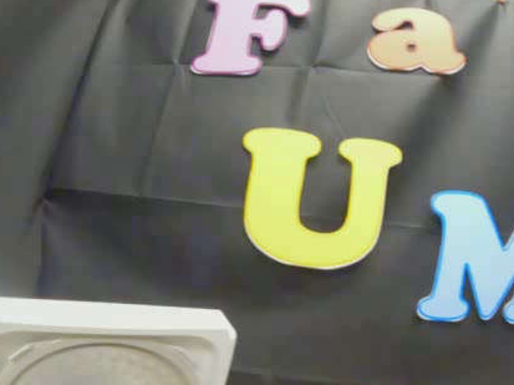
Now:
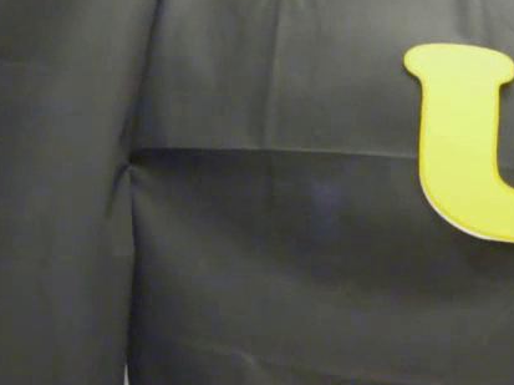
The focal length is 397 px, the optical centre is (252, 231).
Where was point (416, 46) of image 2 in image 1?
[254, 129]
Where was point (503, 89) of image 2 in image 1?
[309, 161]
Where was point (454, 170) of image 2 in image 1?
[268, 217]
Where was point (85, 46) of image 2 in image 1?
[27, 104]
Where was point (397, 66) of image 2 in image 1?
[239, 144]
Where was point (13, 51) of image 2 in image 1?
out of view
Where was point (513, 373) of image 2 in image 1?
[320, 363]
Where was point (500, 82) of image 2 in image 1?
[308, 156]
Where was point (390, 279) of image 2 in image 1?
[221, 290]
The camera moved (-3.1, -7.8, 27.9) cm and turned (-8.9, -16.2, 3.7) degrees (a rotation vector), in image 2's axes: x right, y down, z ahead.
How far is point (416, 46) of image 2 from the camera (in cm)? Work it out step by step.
In image 1: (254, 129)
Lens distortion: too large to triangulate
Depth by eye: about 54.2 cm
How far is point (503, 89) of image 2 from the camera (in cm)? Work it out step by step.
In image 1: (309, 161)
Lens distortion: too large to triangulate
Depth by eye: about 49.4 cm
